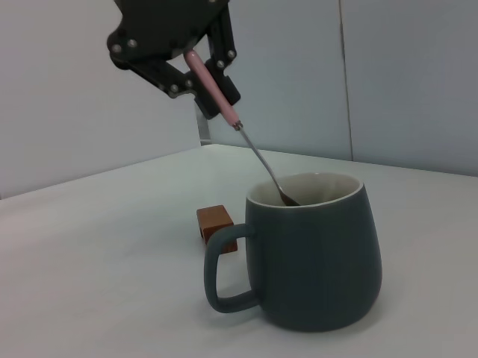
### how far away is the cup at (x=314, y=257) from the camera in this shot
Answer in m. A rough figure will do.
Approximately 0.27 m.

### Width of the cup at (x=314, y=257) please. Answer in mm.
That'd be about 114 mm.

